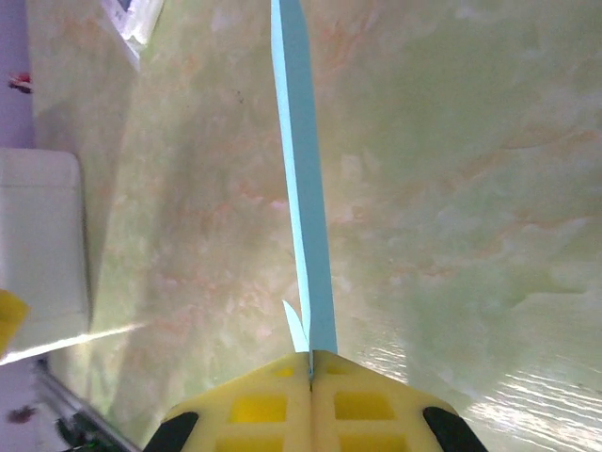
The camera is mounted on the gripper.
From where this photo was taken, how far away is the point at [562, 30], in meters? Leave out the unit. 0.14
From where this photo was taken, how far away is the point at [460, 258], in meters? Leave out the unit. 0.17
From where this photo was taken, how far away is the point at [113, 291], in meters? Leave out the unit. 0.42
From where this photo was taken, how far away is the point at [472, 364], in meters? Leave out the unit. 0.17
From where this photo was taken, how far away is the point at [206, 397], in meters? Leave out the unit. 0.07
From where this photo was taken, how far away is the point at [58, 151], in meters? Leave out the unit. 0.47
